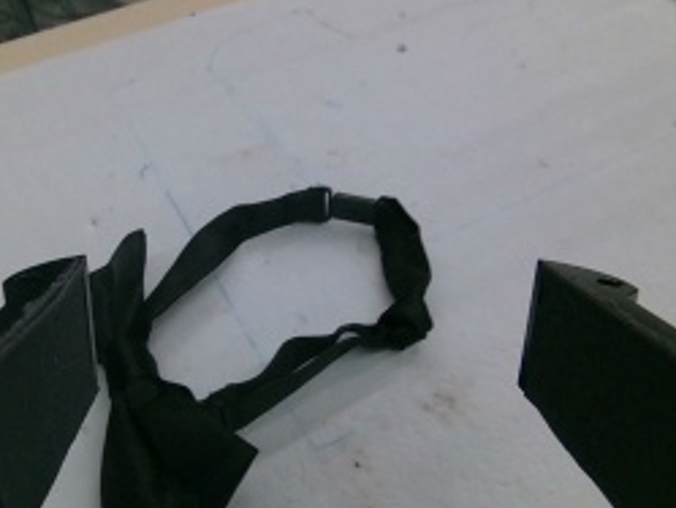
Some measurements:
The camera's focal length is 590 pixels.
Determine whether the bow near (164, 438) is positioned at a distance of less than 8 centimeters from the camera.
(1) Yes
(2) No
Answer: 2
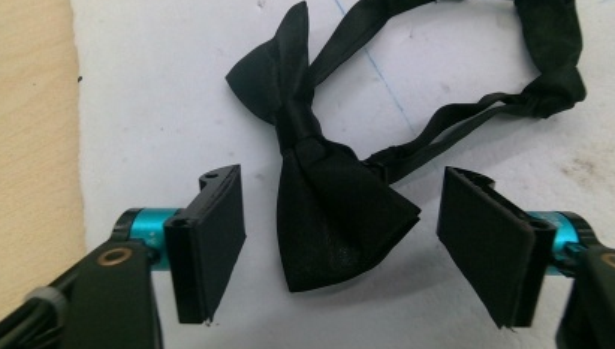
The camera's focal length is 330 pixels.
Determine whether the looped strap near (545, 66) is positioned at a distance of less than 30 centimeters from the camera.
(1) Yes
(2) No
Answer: 1
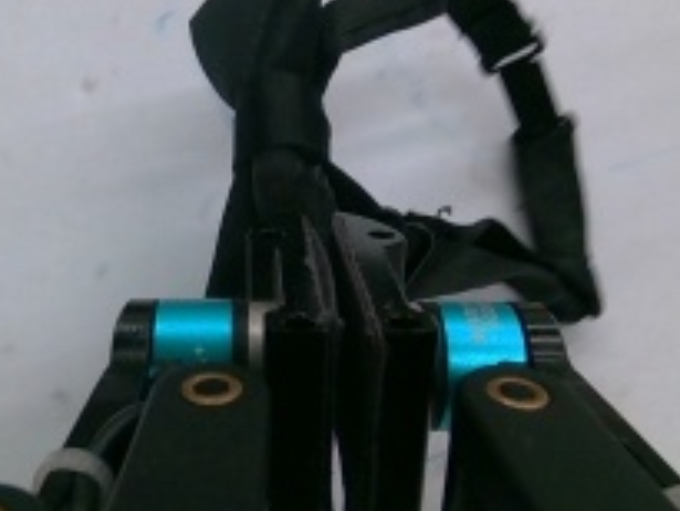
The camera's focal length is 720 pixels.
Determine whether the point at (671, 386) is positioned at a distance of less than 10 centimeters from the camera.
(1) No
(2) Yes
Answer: 1
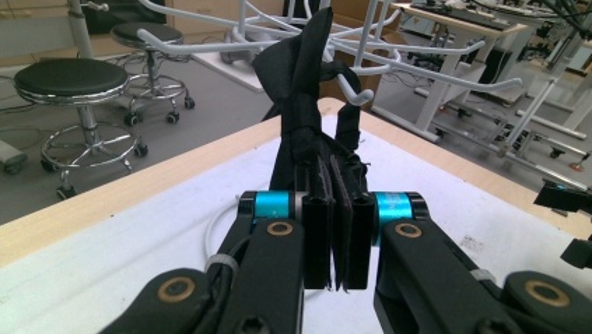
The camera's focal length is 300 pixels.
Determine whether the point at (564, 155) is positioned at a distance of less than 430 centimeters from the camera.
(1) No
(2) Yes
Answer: 2
